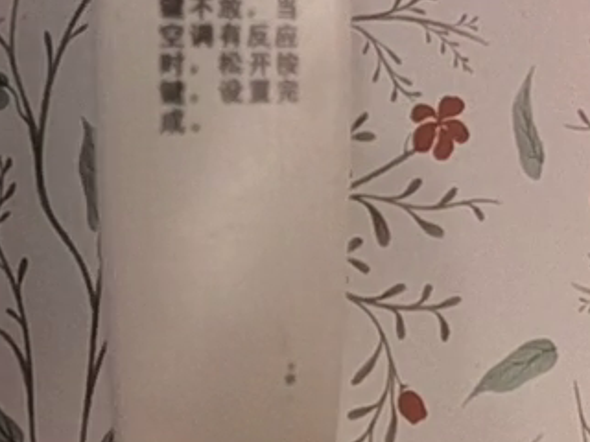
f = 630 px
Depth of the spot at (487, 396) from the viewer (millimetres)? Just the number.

173

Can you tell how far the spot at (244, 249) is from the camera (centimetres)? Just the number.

6.9

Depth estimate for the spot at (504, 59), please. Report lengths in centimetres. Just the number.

17.4

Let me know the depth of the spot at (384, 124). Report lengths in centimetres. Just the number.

17.0

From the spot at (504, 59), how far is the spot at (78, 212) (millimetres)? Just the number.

128

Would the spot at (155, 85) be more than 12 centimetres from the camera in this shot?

no

